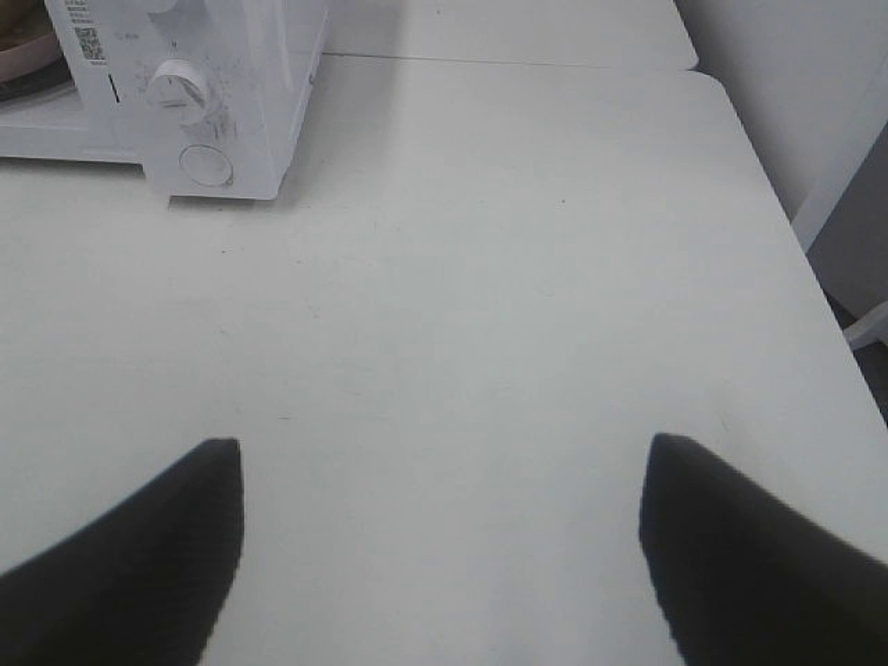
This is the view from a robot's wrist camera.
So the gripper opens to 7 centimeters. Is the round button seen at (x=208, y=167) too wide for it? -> nope
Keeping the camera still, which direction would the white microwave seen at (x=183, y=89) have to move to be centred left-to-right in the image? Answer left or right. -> right
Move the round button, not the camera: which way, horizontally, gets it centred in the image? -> right
